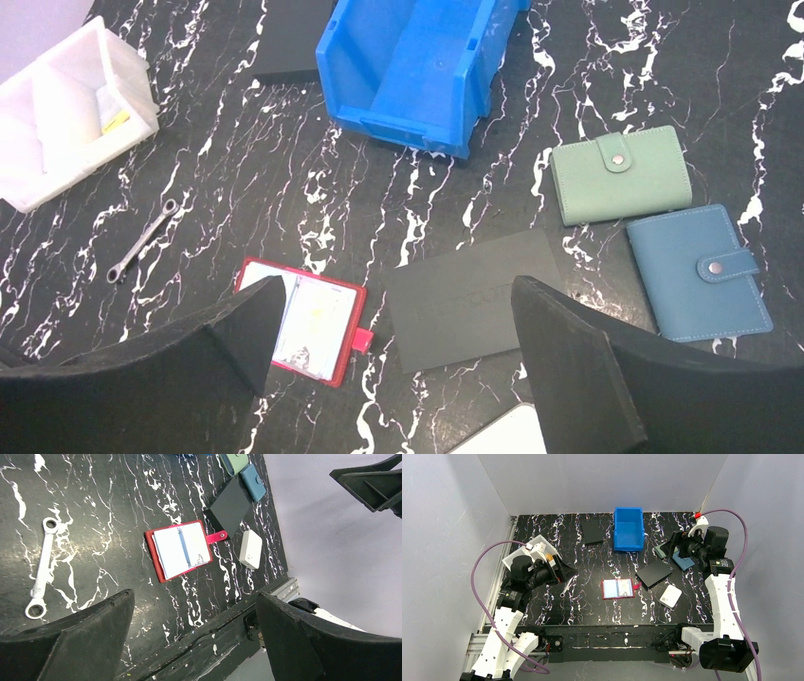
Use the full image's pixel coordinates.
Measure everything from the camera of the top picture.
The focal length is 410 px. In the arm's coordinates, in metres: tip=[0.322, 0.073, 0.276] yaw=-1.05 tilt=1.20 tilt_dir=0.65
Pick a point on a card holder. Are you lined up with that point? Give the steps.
Card holder: pixel (308, 321)
Spot straight below the gripper: (478, 328)
Gap right in the picture ~ -0.178 m
Gap up in the picture ~ 0.013 m
Picture right, in the arm's axes = (cos(yaw), sin(yaw)) = (cos(-1.05), sin(-1.05)) = (0.498, -0.867)
Picture up, in the arm's axes = (-sin(yaw), cos(yaw)) = (0.867, 0.498)
Move = gap right * picture right + gap up * picture up = -0.178 * (0.498, -0.867) + 0.013 * (0.867, 0.498) = (-0.077, 0.161) m
New position = tip + move = (0.322, 0.073) + (-0.077, 0.161) = (0.245, 0.234) m
Distance to move = sqrt((-0.077)**2 + 0.161**2) = 0.178 m
Lined up (within 0.02 m)? 0.178 >= 0.02, so no
